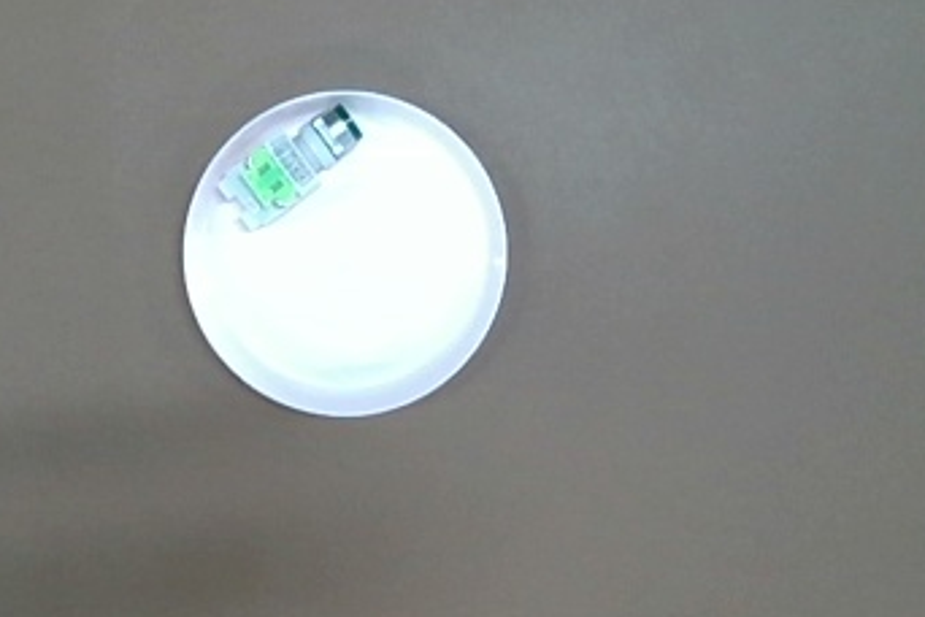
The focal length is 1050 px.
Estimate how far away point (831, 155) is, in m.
0.60
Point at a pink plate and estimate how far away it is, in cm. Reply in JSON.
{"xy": [366, 296], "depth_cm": 60.8}
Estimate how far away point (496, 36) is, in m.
0.59
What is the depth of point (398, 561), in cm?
63.3
